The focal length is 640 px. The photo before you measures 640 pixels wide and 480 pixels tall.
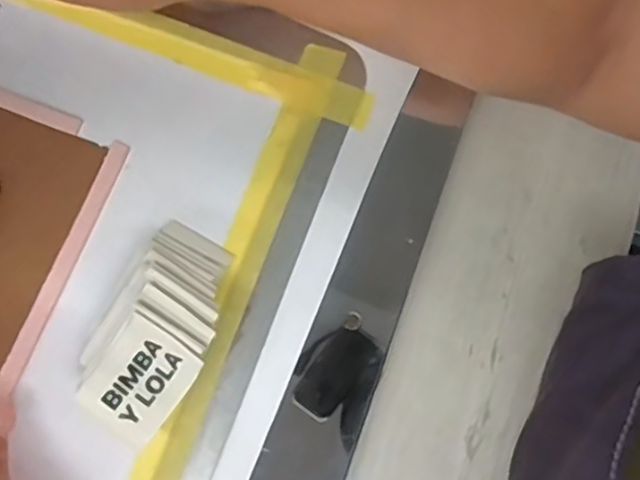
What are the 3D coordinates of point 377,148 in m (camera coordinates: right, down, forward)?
(0.033, -0.052, 0.365)

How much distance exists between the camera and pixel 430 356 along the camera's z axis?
353 mm

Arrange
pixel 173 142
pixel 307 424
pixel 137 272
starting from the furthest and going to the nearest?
pixel 307 424
pixel 173 142
pixel 137 272

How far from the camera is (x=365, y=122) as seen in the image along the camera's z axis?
367 millimetres

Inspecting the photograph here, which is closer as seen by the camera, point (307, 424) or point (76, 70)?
point (76, 70)

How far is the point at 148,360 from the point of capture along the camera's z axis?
30.7cm

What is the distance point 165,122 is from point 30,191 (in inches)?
3.20

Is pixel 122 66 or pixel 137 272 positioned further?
pixel 122 66

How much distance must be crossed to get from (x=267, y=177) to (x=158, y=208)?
0.062m

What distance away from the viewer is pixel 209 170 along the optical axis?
358mm

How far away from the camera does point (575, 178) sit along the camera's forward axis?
36.9cm

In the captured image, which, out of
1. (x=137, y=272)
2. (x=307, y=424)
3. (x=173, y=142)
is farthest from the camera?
(x=307, y=424)

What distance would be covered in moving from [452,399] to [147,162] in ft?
0.698

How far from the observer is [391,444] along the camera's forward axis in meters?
0.346

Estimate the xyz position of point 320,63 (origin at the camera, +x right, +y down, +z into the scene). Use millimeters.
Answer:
(0, -102, 373)

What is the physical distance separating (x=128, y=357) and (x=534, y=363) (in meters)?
0.217

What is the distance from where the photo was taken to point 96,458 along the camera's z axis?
0.325 metres

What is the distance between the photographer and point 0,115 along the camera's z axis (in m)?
0.365

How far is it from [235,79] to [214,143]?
0.135ft

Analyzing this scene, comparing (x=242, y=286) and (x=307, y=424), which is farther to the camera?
(x=307, y=424)

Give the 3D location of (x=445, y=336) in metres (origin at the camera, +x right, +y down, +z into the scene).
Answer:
(0.069, 0.053, 0.355)

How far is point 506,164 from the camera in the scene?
37.4cm

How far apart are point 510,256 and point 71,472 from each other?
0.261 meters
